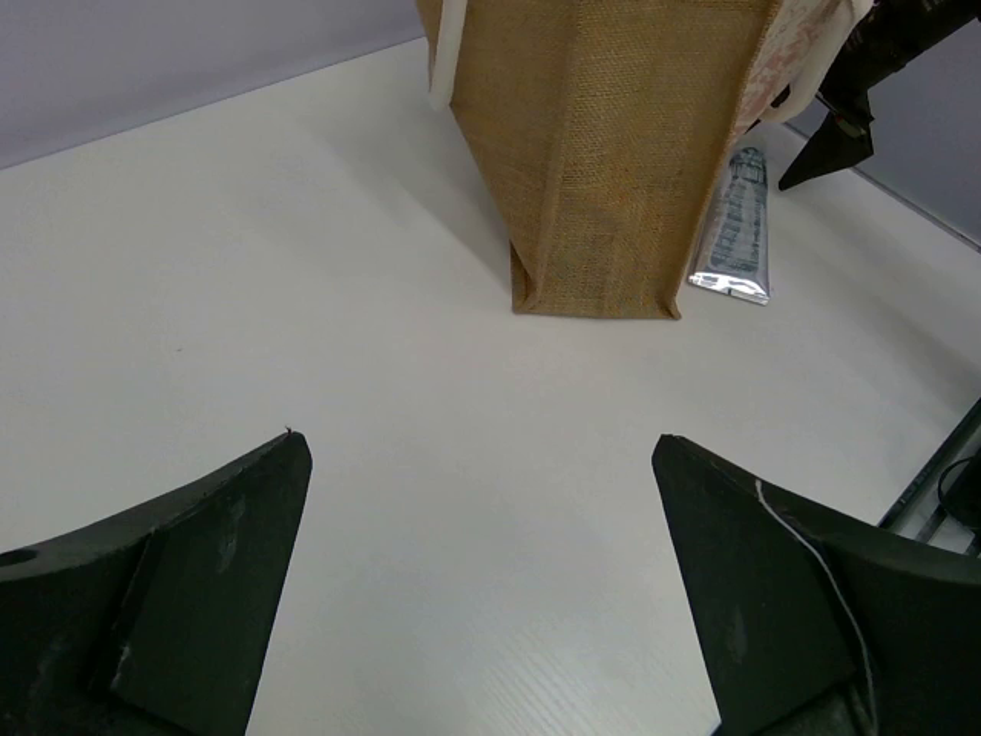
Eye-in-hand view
Would the tool's pointing direction hit within 3.7 centimeters of the canvas bag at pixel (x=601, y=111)? Reply YES or NO.
NO
Ignoring left-right and up-down, how far ahead of the fingers along the tool axis is the canvas bag (centimeters)?
30.0 centimeters
